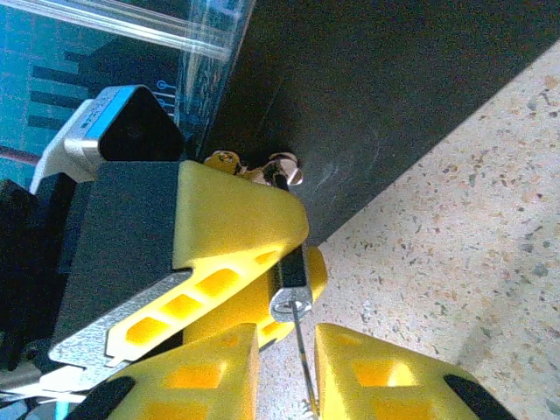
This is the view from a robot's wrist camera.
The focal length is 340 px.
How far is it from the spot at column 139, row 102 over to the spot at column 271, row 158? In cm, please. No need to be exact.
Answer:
~8 cm
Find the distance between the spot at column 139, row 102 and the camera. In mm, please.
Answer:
~155 mm
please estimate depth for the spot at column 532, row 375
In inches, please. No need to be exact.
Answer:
~4 in
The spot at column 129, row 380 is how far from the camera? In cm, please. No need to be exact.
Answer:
~6 cm
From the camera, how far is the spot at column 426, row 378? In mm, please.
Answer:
~62 mm
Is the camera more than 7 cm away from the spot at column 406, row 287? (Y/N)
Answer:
Y
